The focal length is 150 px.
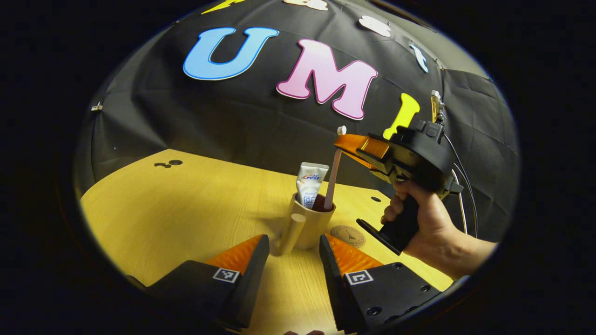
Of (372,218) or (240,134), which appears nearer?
(372,218)

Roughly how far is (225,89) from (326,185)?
57.3 cm

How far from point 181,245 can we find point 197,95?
0.512m

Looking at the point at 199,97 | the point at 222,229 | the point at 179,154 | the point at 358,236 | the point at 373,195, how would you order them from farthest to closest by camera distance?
the point at 373,195 > the point at 179,154 > the point at 199,97 > the point at 358,236 > the point at 222,229

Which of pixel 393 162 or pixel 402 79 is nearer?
pixel 393 162

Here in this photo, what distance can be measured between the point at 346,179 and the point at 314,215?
509 millimetres

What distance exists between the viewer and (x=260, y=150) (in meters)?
0.556

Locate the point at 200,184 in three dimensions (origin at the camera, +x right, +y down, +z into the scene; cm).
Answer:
(-26.3, 3.5, 34.6)

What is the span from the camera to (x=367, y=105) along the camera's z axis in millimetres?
497

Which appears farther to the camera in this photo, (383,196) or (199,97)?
(383,196)

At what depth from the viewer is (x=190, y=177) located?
1.157 ft

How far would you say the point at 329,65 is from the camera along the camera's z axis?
39.5cm

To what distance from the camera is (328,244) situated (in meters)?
0.118

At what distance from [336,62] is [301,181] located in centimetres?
52.4

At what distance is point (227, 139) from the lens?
505mm

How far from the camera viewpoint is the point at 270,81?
403 mm

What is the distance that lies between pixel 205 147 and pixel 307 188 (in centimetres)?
49.2

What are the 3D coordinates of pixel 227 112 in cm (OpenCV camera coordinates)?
(-23.8, -23.6, 43.8)

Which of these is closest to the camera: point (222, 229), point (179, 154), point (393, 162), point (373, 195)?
point (393, 162)

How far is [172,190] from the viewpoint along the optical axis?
0.877 ft

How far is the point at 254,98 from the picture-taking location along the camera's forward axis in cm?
42.7

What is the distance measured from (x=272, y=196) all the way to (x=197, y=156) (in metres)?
0.378

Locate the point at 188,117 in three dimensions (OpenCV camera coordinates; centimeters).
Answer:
(-39.9, -22.8, 40.7)
